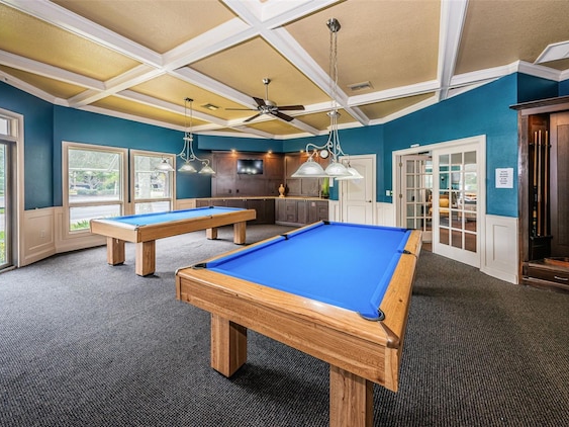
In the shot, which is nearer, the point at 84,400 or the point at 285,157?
the point at 84,400

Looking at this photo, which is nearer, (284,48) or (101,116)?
(284,48)

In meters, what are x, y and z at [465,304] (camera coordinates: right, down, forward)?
(1.91, 0.95, 2.69)

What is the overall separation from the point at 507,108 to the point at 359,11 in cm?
244

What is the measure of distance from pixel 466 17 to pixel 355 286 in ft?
9.05

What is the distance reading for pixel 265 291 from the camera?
51.4 inches

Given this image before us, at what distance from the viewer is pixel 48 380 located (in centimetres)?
174

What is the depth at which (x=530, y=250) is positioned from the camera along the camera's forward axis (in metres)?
3.21

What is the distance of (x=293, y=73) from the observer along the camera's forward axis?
369cm

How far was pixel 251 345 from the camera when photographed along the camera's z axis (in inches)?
82.9

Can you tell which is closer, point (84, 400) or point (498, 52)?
point (84, 400)

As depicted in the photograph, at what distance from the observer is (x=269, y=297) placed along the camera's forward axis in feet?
4.08

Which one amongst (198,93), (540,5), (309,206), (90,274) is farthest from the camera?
(309,206)

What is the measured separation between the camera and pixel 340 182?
667cm

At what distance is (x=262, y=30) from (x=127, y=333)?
2.97 metres

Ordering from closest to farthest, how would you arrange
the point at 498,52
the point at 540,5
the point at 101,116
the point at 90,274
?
the point at 540,5 < the point at 498,52 < the point at 90,274 < the point at 101,116

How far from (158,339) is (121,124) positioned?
530 cm

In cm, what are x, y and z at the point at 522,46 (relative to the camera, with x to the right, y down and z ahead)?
(264, -185, 281)

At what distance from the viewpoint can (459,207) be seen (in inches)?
165

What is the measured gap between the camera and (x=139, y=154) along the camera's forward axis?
621cm

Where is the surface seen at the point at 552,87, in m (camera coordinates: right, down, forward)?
(3.60, -1.68, 3.38)

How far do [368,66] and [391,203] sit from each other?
307cm

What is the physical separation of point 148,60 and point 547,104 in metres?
4.68
